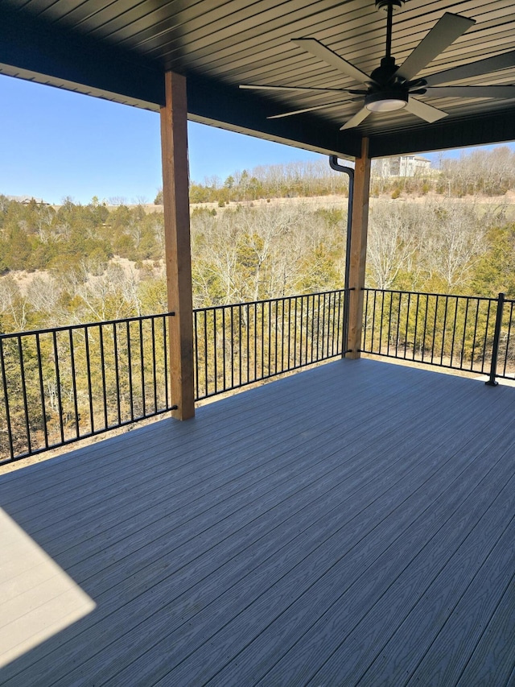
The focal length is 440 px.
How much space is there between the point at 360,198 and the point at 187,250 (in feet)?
9.22

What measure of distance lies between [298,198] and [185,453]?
18.7 meters

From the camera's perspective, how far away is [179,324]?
3.66 metres

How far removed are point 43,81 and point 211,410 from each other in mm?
2756

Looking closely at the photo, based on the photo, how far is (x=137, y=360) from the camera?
1591 cm

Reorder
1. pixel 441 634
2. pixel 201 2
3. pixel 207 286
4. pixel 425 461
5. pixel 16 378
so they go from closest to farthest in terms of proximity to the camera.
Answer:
pixel 441 634 < pixel 201 2 < pixel 425 461 < pixel 16 378 < pixel 207 286

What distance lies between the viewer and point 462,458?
3064 millimetres

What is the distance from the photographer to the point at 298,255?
19.1 metres

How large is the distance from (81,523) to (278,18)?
2.97 meters

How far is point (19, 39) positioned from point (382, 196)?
19084 mm

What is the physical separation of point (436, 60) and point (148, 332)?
13.5 m

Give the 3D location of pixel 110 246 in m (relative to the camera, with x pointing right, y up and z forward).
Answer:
(-6.04, 3.97, 18.23)

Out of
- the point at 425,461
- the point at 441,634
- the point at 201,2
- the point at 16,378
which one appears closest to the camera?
the point at 441,634

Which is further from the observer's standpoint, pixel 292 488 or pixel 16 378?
pixel 16 378

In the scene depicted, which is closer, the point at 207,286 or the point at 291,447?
the point at 291,447

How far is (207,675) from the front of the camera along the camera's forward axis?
1469 mm

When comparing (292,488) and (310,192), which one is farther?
(310,192)

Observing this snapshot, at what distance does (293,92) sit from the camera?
3781mm

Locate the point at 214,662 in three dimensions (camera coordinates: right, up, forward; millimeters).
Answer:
(-148, -1093, 1520)

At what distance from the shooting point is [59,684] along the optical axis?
4.71ft

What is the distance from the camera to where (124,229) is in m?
18.7

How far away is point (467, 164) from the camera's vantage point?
18.8 metres

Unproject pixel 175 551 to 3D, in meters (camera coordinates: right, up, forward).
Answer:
(-0.39, -0.98, 2.10)
